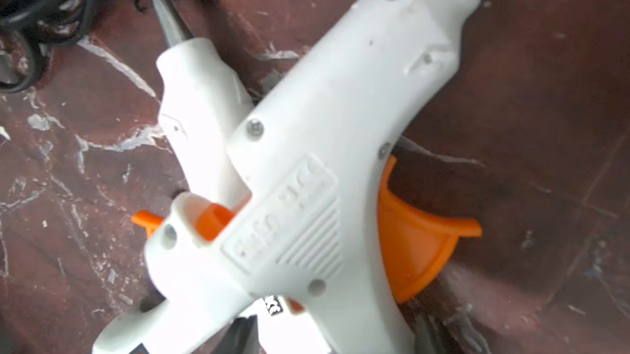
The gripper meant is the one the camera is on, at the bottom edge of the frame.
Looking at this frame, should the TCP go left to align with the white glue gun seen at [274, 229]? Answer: yes
